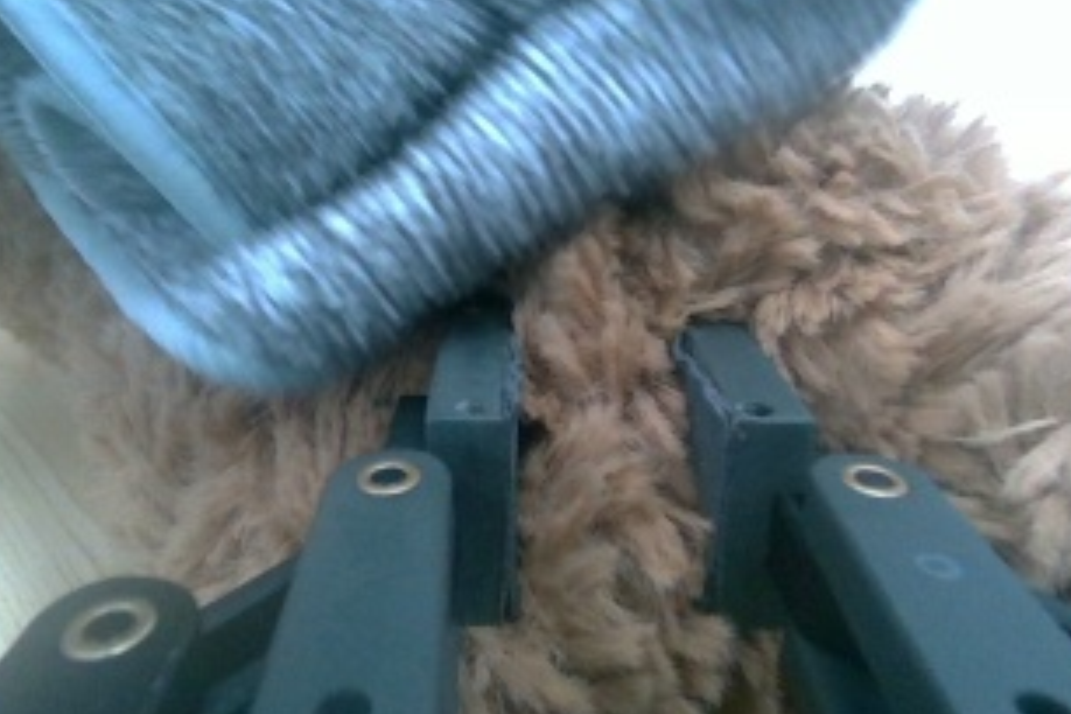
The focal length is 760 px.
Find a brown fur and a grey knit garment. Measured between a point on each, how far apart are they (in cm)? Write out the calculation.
Brown fur: pixel (1009, 348), depth ~ 8.9 cm
Grey knit garment: pixel (327, 92), depth ~ 10.3 cm
Offset in the image plane ~ 9.1 cm
Depth offset = 10.3 - 8.9 = 1.4 cm
Straight-line distance = sqrt(offset in the image plane**2 + depth offset**2) = sqrt(9.1**2 + 1.4**2) = 9.2 cm
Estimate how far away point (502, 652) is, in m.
0.080
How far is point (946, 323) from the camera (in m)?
0.091
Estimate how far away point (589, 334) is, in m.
0.090
